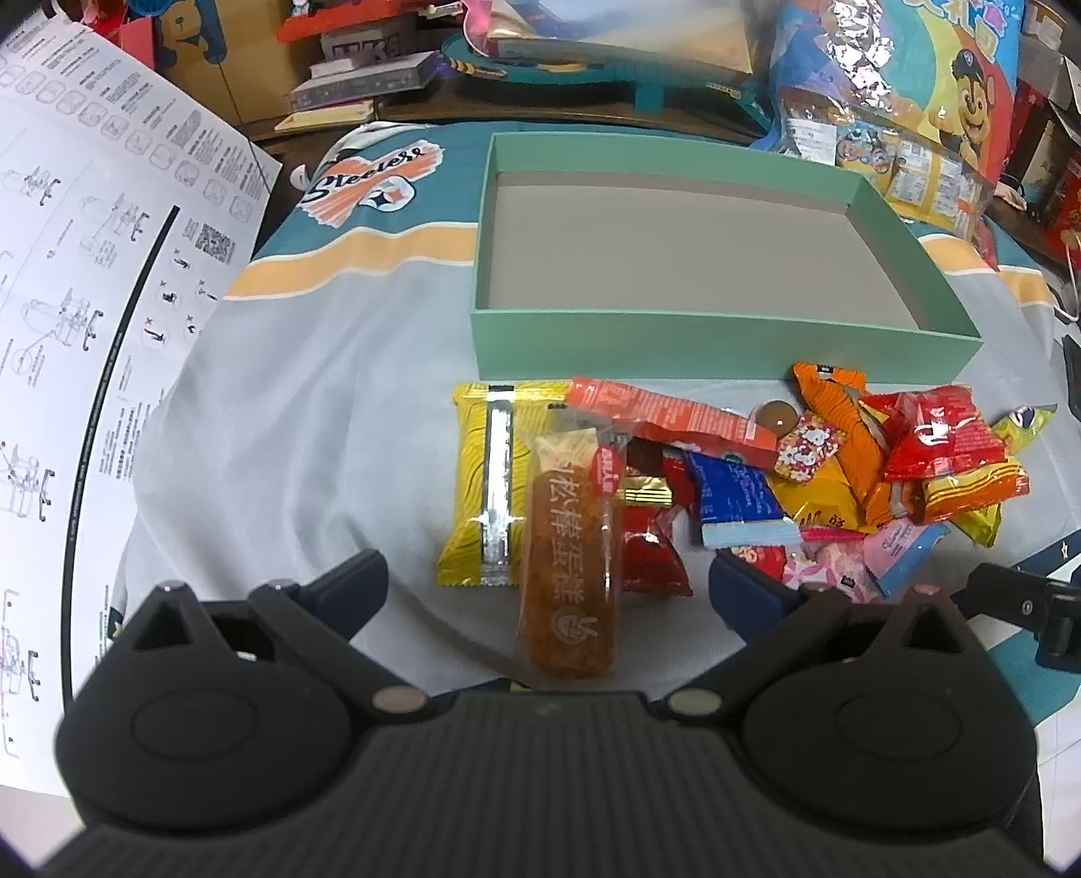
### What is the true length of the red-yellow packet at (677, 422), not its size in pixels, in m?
It measures roughly 0.120 meters.

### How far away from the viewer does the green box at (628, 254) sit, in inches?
It's roughly 14.8 inches from the lens.

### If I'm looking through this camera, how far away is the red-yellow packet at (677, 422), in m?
Looks like 0.259 meters.

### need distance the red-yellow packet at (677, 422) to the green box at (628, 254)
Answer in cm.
It comes to 17.9 centimeters.

